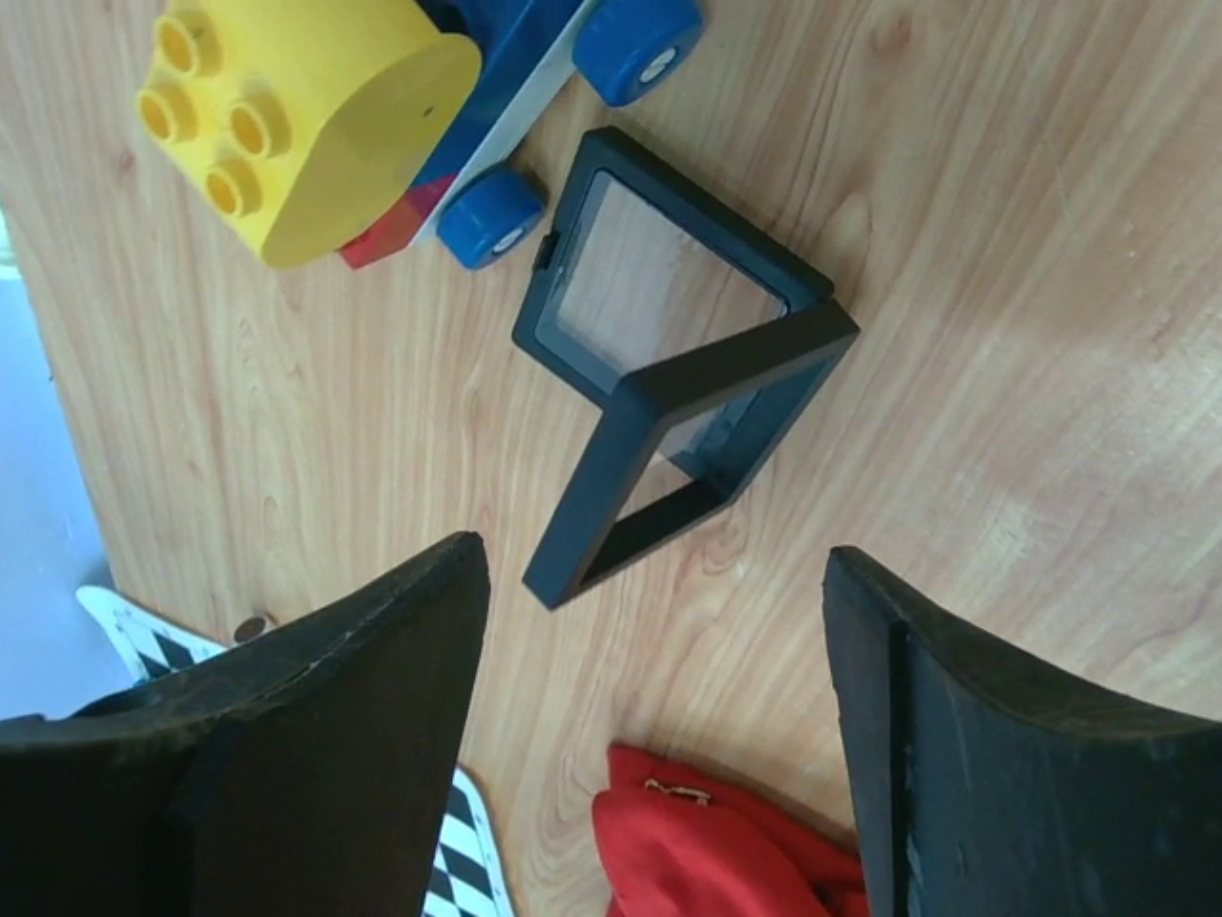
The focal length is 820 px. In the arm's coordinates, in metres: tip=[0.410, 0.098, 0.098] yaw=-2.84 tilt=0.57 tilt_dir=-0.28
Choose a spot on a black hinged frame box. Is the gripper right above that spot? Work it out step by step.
Black hinged frame box: at (676, 363)
Where the gripper would land: (790, 396)
Offset right in the picture ≈ -0.006 m
Offset up in the picture ≈ 0.028 m
Picture right, in the arm's axes = (cos(yaw), sin(yaw)) = (cos(-2.84), sin(-2.84)) = (-0.955, -0.297)
Picture up, in the arm's axes = (-sin(yaw), cos(yaw)) = (0.297, -0.955)
Move = offset right × picture right + offset up × picture up = -0.006 × (-0.955, -0.297) + 0.028 × (0.297, -0.955) = (0.014, -0.025) m
Goal = tip + move = (0.410, 0.098) + (0.014, -0.025) = (0.424, 0.073) m
Distance to move = √(0.014² + (-0.025)²) = 0.029 m
Lined up (within 0.02 m)? 0.029 ≥ 0.02, so no
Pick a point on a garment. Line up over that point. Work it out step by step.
Garment: at (724, 851)
Where the gripper would land: (790, 396)
Offset right in the picture ≈ -0.007 m
Offset up in the picture ≈ -0.173 m
Picture right, in the arm's axes = (cos(yaw), sin(yaw)) = (cos(-2.84), sin(-2.84)) = (-0.955, -0.297)
Picture up, in the arm's axes = (-sin(yaw), cos(yaw)) = (0.297, -0.955)
Move = offset right × picture right + offset up × picture up = -0.007 × (-0.955, -0.297) + (-0.173) × (0.297, -0.955) = (-0.045, 0.167) m
Goal = tip + move = (0.410, 0.098) + (-0.045, 0.167) = (0.365, 0.265) m
Distance to move = √((-0.045)² + 0.167²) = 0.173 m
Already lined up (within 0.02 m)? 0.173 ≥ 0.02, so no
